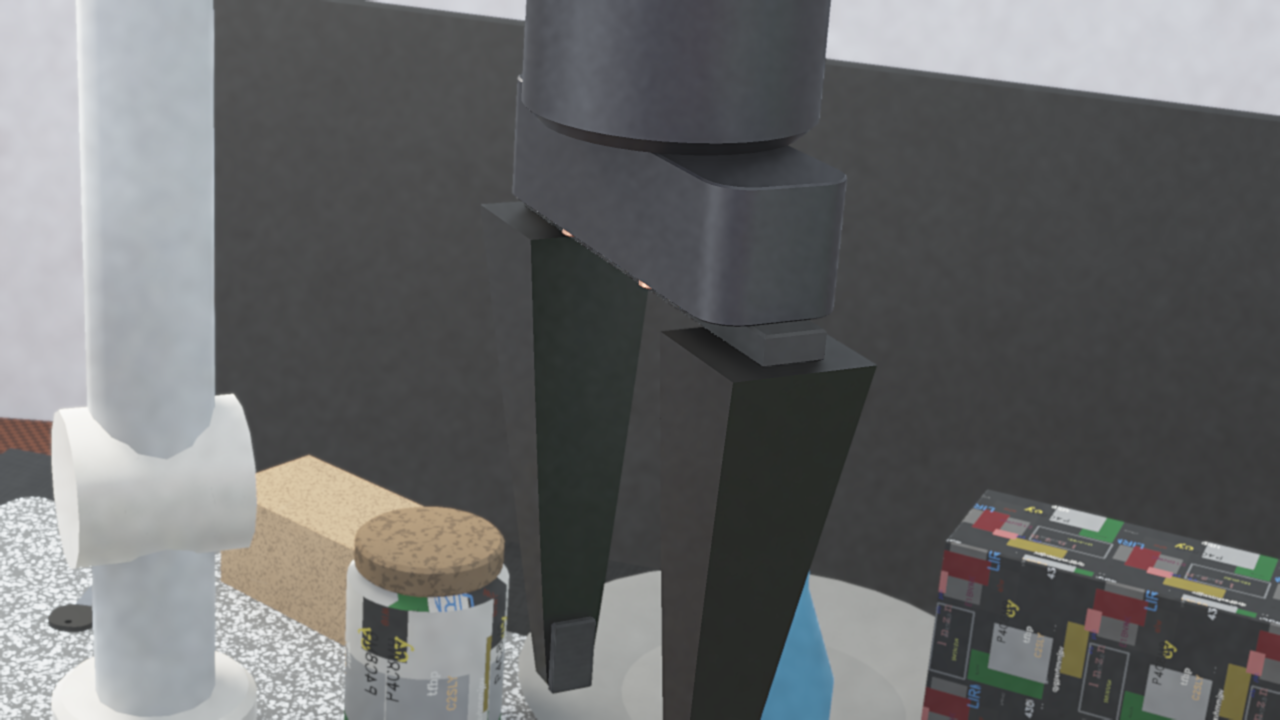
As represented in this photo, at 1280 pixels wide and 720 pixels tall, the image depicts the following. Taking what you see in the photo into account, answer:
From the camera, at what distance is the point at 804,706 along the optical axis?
0.765 metres

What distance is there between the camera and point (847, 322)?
4.496 feet

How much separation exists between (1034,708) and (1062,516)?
0.262 feet

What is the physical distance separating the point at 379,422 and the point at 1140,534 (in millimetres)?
796

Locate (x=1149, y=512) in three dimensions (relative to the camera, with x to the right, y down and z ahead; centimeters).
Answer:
(34.7, 10.4, 135.6)

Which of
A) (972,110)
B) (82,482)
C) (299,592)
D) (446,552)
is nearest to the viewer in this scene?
(82,482)

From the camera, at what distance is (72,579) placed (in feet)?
3.651

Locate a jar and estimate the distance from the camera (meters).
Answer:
(426, 618), 0.914 meters

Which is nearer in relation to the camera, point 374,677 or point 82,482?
point 82,482

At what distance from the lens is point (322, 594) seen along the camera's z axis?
1065 millimetres

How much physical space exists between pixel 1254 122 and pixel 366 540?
2.139 ft

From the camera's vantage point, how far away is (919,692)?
1.048 m

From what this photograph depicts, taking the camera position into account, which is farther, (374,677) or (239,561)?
(239,561)

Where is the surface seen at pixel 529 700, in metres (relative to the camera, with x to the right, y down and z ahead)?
(-0.055, 0.170, 0.992)

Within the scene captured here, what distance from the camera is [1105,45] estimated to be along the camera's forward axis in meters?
3.385

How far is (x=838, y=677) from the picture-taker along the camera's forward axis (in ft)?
3.488

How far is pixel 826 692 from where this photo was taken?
775 millimetres

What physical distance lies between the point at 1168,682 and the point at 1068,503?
61.5 cm
